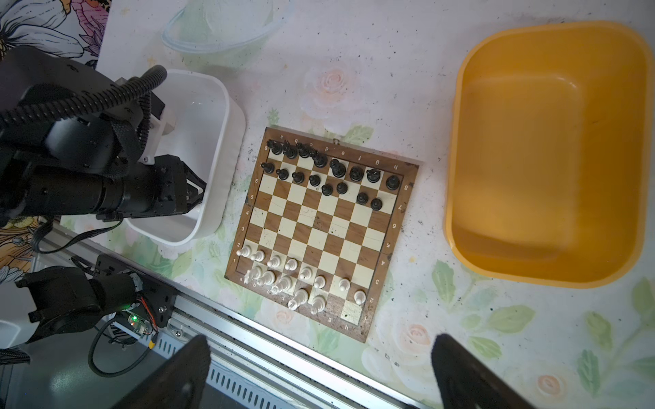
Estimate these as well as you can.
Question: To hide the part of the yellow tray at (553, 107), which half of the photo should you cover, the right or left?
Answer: right

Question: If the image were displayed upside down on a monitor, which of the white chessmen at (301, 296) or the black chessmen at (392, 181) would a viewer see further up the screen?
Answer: the white chessmen

